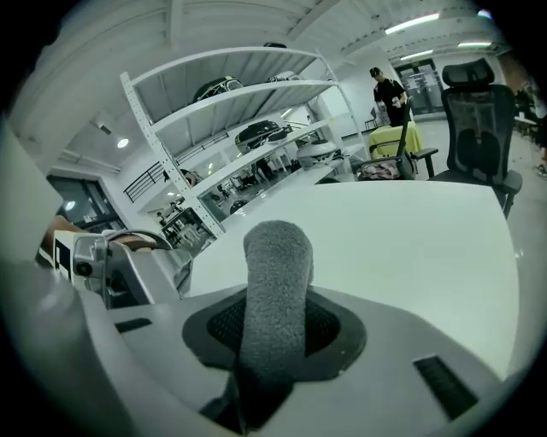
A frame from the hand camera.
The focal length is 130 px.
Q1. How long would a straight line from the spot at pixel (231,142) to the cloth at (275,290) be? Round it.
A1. About 739 centimeters.

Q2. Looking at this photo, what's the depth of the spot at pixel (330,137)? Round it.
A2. About 171 centimeters.

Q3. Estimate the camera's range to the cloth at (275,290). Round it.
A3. About 6 centimeters.

